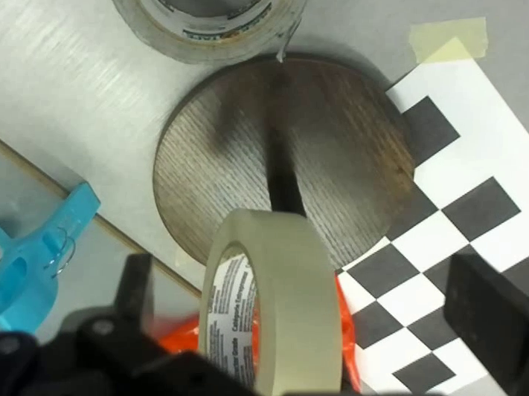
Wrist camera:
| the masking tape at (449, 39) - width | 2.3 cm |
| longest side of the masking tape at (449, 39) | 4.4 cm |
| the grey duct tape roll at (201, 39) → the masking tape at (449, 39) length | 15.3 cm |
